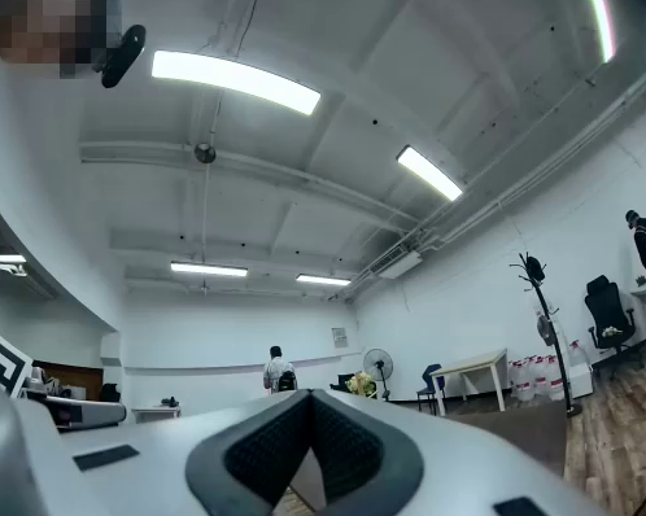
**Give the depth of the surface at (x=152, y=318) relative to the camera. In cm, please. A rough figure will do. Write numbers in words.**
two hundred ninety-three centimetres

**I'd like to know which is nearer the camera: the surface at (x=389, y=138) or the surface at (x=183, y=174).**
the surface at (x=183, y=174)

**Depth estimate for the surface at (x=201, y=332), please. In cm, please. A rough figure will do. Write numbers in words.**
three hundred twenty-nine centimetres

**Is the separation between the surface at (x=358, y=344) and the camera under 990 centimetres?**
yes

